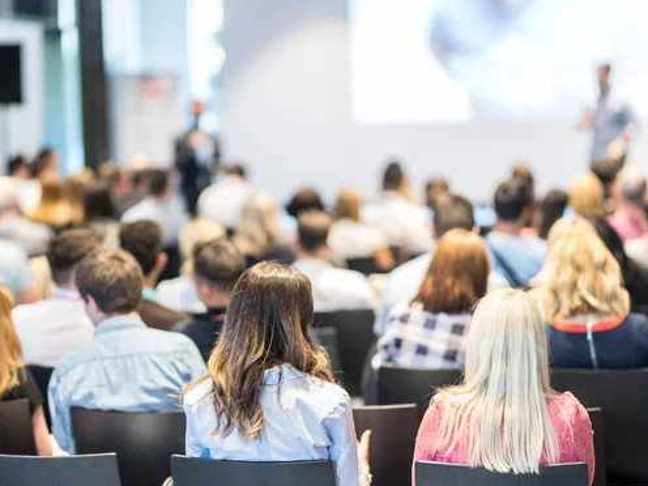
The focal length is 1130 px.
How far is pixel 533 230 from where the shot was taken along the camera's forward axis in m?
6.49

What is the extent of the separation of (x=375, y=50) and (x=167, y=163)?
4.95 meters

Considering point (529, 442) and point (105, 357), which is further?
point (105, 357)

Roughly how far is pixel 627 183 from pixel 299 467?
14.0ft

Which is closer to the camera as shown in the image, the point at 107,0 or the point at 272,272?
the point at 272,272

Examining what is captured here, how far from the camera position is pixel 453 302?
3.91 meters

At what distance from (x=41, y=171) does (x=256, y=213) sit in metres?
3.68

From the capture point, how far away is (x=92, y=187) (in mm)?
7325

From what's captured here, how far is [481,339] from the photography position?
267cm

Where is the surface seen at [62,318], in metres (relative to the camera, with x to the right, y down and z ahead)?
(-0.99, 0.28, 4.27)

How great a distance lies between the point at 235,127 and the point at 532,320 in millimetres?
9849

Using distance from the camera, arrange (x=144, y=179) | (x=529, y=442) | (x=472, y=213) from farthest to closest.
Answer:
(x=144, y=179) → (x=472, y=213) → (x=529, y=442)

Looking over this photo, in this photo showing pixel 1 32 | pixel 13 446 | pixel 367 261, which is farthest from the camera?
pixel 1 32

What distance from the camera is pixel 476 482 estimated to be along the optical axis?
8.34 ft

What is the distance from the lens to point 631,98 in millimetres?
10833

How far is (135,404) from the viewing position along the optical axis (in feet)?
11.4

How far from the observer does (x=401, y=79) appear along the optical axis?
11.5 metres

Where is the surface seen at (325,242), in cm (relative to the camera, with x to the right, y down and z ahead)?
(1, 0, 567)

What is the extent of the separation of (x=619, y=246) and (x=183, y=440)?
98.7 inches

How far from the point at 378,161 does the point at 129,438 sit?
8834 millimetres

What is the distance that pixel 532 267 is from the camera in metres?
5.48

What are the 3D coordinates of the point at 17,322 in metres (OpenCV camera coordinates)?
(-1.16, 0.30, 4.26)

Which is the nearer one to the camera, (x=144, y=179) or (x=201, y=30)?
(x=144, y=179)
